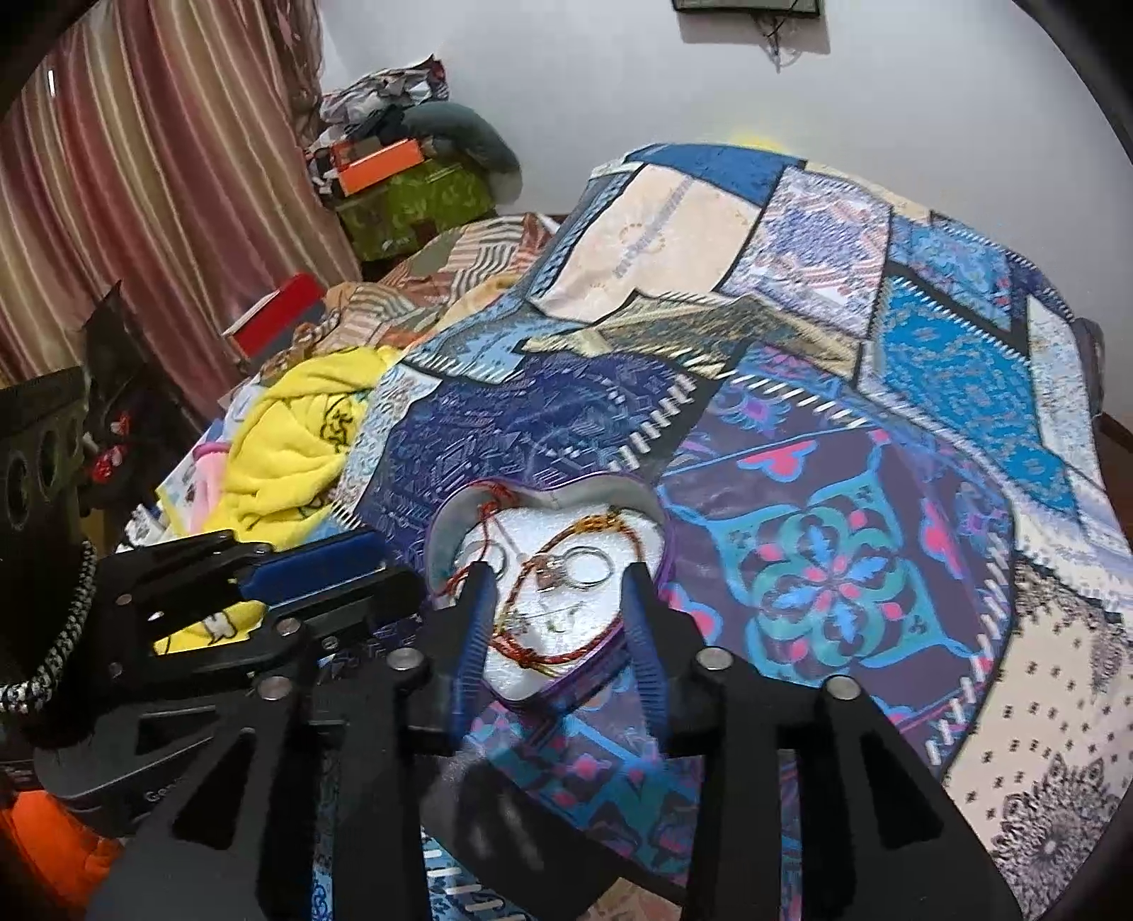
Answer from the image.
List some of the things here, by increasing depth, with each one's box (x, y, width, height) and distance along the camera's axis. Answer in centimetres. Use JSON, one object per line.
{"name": "yellow cloth", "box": [156, 346, 246, 308], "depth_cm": 40.0}
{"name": "red box", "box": [224, 273, 101, 85], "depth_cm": 93.4}
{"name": "orange box", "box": [338, 139, 87, 57], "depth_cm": 107.9}
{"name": "dark green pillow", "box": [402, 101, 118, 72], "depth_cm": 110.5}

